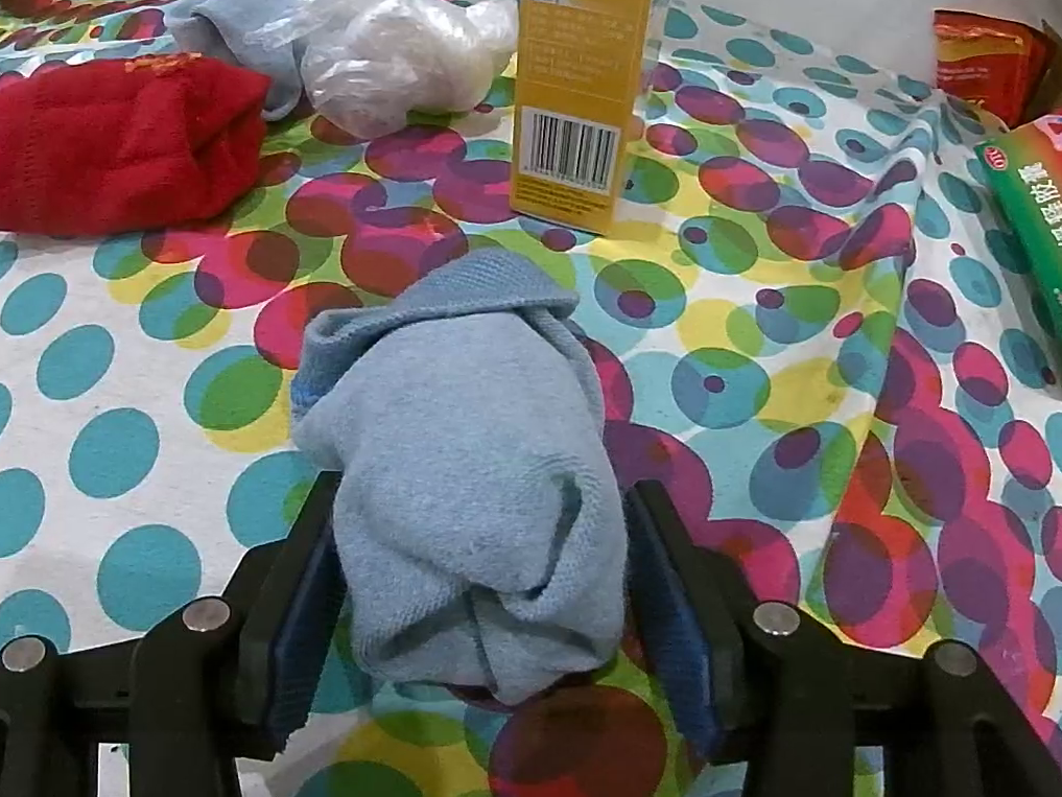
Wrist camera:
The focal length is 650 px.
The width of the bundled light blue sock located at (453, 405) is 4.3 cm.
